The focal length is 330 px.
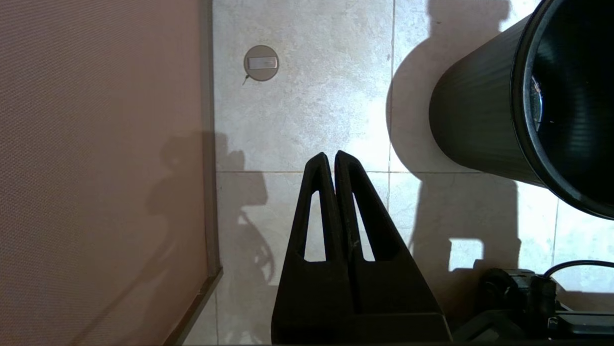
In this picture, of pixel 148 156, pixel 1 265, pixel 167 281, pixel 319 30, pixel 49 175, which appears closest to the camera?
pixel 1 265

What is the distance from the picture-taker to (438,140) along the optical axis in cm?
56.8

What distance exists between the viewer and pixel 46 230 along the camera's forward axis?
8.11 inches

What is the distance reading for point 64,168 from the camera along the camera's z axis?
222 mm

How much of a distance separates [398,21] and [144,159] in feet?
1.508

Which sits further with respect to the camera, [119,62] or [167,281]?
[167,281]

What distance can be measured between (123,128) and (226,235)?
329 mm

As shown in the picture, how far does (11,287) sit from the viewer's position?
0.179m

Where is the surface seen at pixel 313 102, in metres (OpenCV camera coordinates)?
(0.010, -0.120, 0.567)

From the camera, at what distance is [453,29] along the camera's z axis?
0.563 metres

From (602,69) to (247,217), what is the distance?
0.570 m

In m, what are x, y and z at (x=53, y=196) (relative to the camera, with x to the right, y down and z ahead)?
(-0.167, 0.016, 0.211)

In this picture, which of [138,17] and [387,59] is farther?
[387,59]

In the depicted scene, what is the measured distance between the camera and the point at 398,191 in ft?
1.932

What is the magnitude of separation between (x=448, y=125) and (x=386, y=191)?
156mm

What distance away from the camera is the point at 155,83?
1.175 ft

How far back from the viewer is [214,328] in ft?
1.985

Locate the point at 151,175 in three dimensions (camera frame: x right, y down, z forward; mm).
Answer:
(-167, 3, 348)

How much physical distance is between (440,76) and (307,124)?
0.797 feet

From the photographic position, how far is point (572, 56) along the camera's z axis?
47.9 cm

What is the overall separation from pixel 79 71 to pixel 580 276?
818 millimetres

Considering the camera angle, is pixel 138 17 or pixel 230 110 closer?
pixel 138 17

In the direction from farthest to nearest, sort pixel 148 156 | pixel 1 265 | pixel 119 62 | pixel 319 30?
1. pixel 319 30
2. pixel 148 156
3. pixel 119 62
4. pixel 1 265
